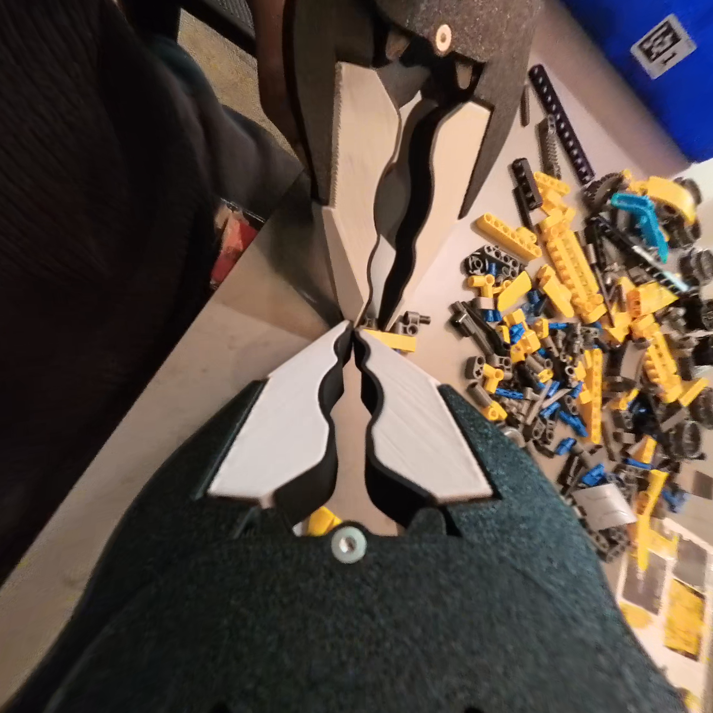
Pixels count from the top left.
Input: The spot at 186,358 is how far from the spot at 469,64 in m? Answer in JSON.
Output: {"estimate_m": 0.161}
Input: How far is the spot at 180,130 from where the picture was taken in m? Answer in JSON.
Output: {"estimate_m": 0.181}
Input: How far is the spot at 180,130 located from the spot at 658,335 in m? Answer in JSON.
Output: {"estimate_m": 0.384}
Input: Please compare the spot at 358,403 and the spot at 683,234 and say which is nearer to the camera. Answer in JSON.
Output: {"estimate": "spot at 358,403"}
